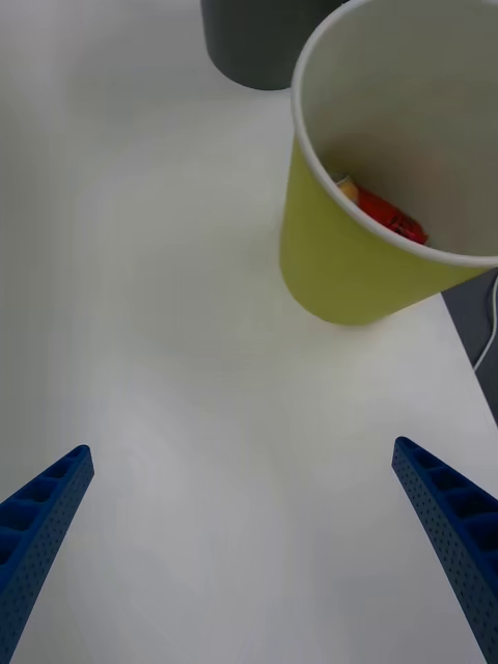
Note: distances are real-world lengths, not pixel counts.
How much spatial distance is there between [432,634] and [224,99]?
25.18 inches

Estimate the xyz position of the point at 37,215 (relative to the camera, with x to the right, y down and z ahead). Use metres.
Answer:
(-0.233, -0.136, 0.456)

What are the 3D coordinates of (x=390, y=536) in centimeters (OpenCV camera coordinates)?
(14.3, 19.7, 39.5)

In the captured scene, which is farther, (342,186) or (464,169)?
(342,186)

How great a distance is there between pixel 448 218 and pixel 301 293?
15.9cm

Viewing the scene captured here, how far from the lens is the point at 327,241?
0.909 feet

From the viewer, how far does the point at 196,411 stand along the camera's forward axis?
413 millimetres

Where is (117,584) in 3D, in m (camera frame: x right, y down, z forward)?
(-0.114, 0.225, 0.363)

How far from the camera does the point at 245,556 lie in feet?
1.25

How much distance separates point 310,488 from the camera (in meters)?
0.40

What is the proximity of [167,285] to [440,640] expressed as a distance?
43.9 centimetres

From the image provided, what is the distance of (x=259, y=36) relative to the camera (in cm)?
44.4

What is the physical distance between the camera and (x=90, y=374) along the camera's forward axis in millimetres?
412

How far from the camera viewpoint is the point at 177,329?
435 millimetres

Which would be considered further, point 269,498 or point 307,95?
point 269,498

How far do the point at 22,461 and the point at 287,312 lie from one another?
304mm

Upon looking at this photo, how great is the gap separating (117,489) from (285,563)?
17.4cm

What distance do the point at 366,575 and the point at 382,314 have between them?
0.819 feet

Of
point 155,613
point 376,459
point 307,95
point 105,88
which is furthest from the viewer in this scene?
point 105,88

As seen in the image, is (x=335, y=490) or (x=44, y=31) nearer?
(x=335, y=490)

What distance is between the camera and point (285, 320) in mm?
448

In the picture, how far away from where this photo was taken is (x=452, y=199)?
1.257 ft

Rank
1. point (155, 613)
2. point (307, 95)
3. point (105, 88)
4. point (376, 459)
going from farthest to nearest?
point (105, 88) → point (376, 459) → point (155, 613) → point (307, 95)
